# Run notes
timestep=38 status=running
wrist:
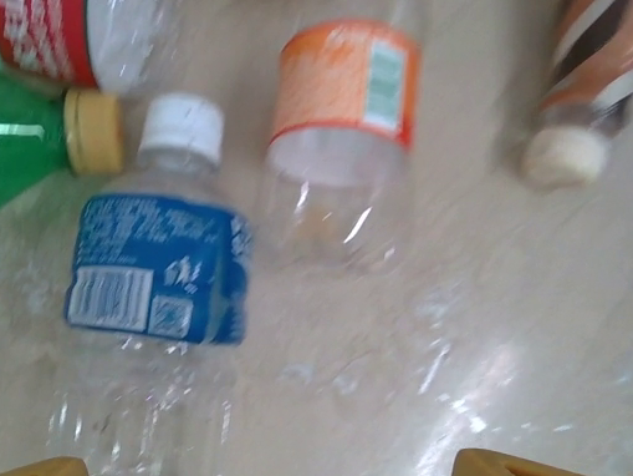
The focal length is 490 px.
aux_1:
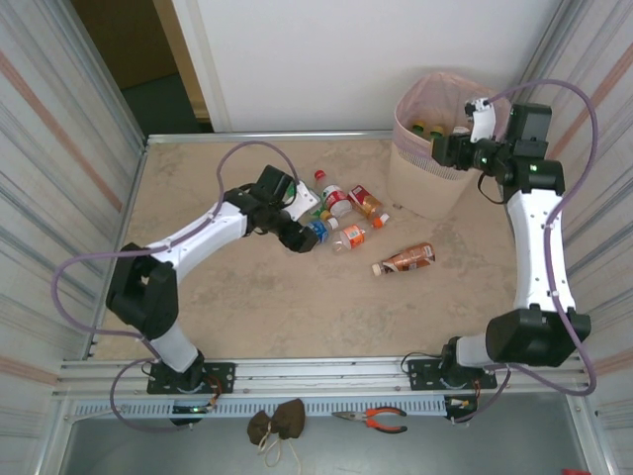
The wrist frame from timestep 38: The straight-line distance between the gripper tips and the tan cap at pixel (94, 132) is 13.9 cm.
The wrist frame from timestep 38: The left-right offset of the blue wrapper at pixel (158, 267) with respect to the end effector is 3.4 cm left.
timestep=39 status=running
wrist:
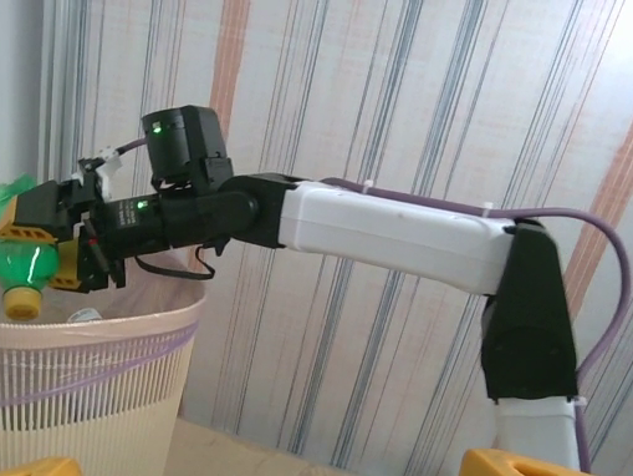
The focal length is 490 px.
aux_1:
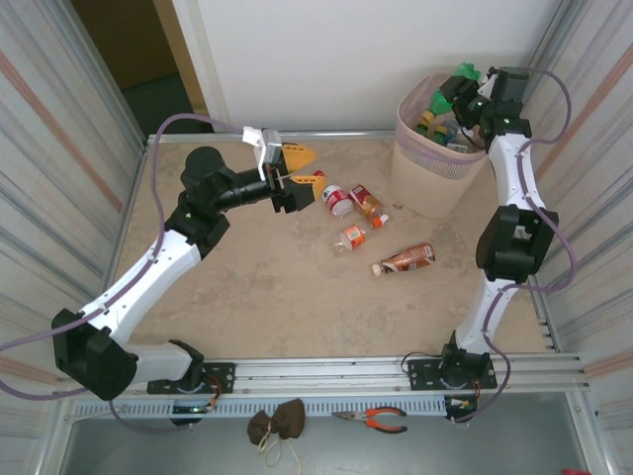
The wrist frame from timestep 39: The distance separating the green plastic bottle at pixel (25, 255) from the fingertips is 40.2 cm.
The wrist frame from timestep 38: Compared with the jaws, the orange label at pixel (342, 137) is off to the right.
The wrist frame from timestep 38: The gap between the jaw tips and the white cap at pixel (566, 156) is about 20.6 cm.
